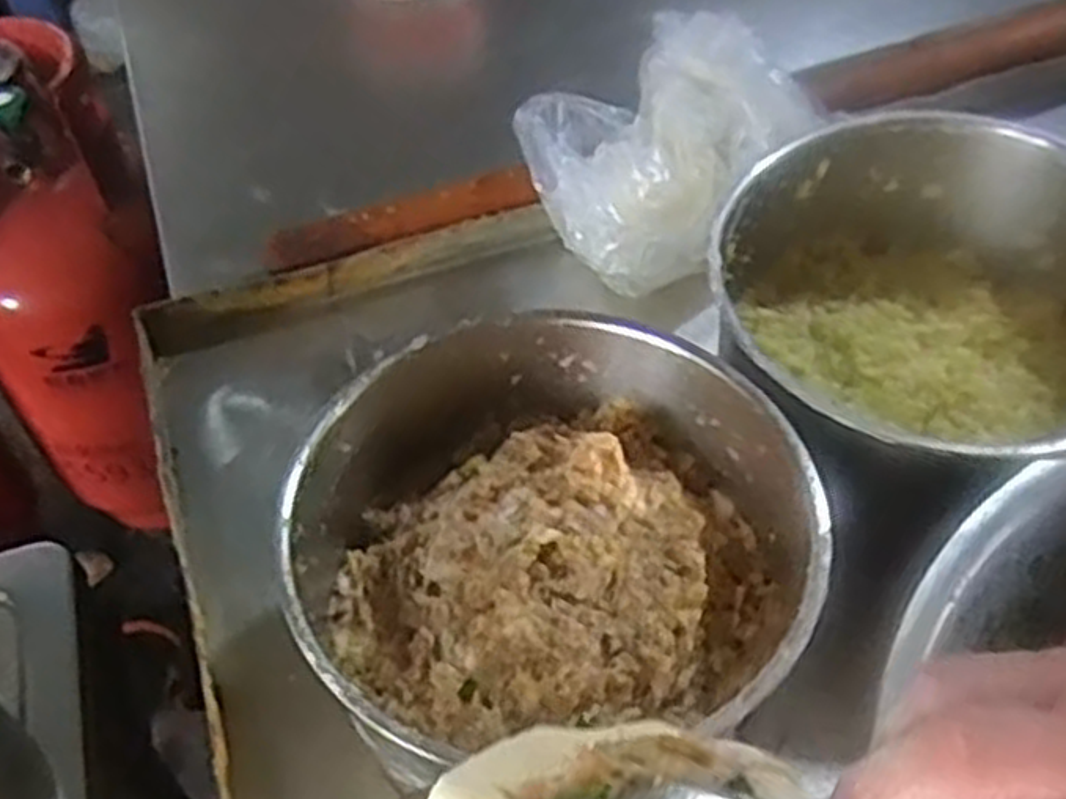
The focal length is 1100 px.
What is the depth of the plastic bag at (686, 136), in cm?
66.8
